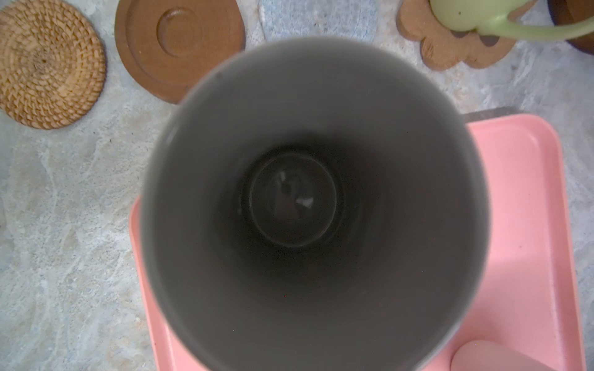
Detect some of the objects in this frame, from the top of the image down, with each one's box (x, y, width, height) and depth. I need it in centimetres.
- round wooden coaster: [115, 0, 130, 103]; 18.4 cm
- flower-shaped cork coaster: [396, 0, 140, 71]; 18.8 cm
- light blue coaster: [259, 0, 118, 42]; 18.8 cm

